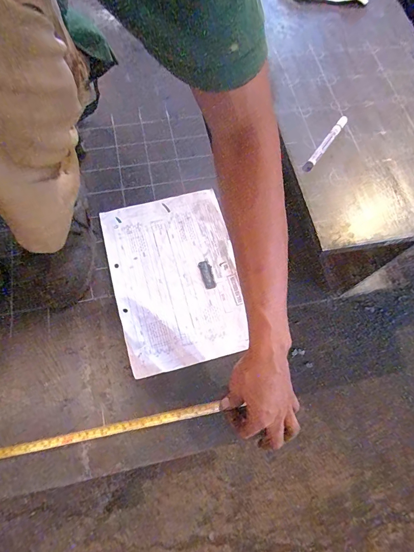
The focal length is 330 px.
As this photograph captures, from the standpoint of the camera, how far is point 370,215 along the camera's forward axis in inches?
23.39

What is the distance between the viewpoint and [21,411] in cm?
47.5

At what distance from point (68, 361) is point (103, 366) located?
0.182ft

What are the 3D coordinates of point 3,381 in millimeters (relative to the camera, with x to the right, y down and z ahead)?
(-300, 156, 489)

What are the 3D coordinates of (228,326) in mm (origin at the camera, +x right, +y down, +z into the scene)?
(34, 80, 524)

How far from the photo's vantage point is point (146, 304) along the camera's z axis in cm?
53.3

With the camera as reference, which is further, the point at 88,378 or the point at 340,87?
the point at 340,87

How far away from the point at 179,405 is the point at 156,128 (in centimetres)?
51.9

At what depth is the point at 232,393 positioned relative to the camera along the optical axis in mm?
476

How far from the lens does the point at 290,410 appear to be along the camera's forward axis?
1.436 feet

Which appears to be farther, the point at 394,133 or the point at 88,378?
the point at 394,133

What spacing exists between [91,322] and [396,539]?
4.384ft

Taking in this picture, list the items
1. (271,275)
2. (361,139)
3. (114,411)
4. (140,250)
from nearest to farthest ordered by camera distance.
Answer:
(271,275), (114,411), (140,250), (361,139)

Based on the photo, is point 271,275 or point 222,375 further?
point 222,375

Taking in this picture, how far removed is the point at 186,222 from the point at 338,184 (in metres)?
0.294

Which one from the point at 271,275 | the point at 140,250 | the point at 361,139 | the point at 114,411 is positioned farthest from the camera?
the point at 361,139

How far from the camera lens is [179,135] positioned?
65.9 centimetres

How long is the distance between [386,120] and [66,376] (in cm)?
76.0

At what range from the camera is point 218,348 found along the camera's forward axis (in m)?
0.509

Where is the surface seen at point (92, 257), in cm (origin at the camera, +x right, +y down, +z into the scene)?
(-18.1, -3.0, 52.5)

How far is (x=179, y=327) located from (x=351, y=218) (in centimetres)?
35.9

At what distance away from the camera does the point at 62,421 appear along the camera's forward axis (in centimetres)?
47.0

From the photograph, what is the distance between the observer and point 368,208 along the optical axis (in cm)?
59.9
